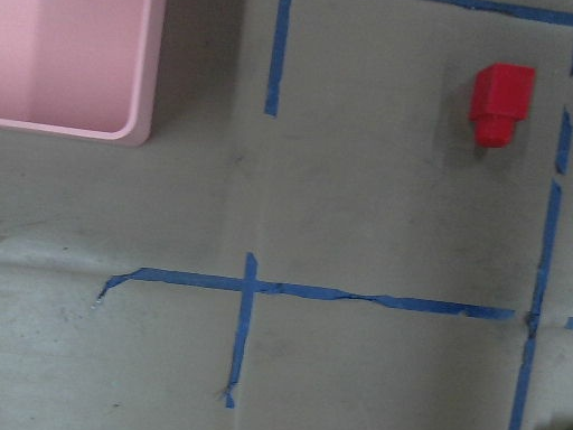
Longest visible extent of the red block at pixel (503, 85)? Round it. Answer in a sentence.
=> Tip to tip, the red block at pixel (503, 85) measures about 2 in.
